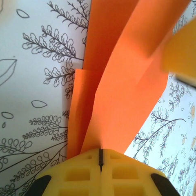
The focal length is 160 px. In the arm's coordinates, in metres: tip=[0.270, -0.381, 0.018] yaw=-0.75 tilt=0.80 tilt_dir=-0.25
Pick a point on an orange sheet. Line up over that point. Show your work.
Orange sheet: at (125, 81)
Spot straight below the gripper: (96, 154)
Offset right in the picture ≈ 0.017 m
Offset up in the picture ≈ 0.043 m
Picture right, in the arm's axes = (cos(yaw), sin(yaw)) = (cos(-0.75), sin(-0.75)) = (0.732, -0.682)
Picture up, in the arm's axes = (-sin(yaw), cos(yaw)) = (0.682, 0.732)
Move = offset right × picture right + offset up × picture up = 0.017 × (0.732, -0.682) + 0.043 × (0.682, 0.732) = (0.042, 0.020) m
Goal = tip + move = (0.270, -0.381) + (0.042, 0.020) = (0.312, -0.361) m
Distance to move = √(0.042² + 0.020²) = 0.047 m
Already lined up (within 0.02 m)? 0.047 ≥ 0.02, so no
